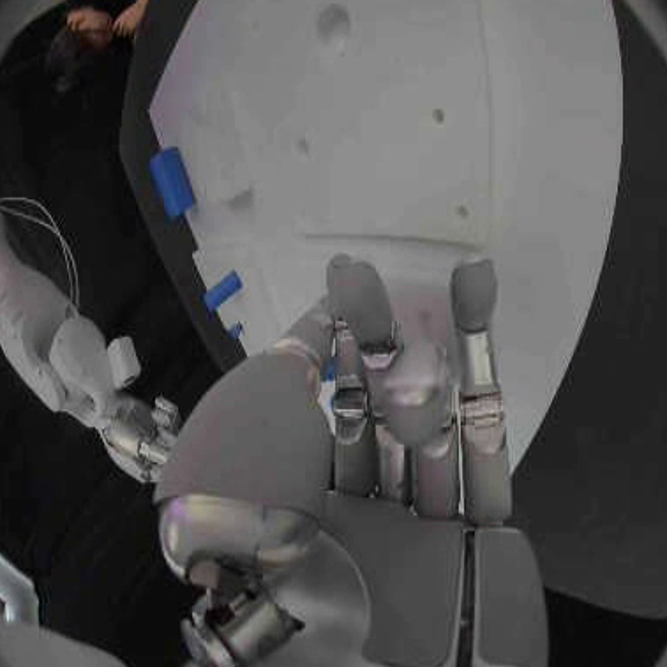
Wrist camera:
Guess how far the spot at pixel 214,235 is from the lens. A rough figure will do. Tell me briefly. Close to 23 centimeters.
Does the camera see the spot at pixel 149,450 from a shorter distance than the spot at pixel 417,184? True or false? False.
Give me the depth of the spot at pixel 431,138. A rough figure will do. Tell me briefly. Somewhere near 8 centimeters.
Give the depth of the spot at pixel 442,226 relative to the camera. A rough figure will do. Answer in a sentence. Its depth is about 9 centimeters.
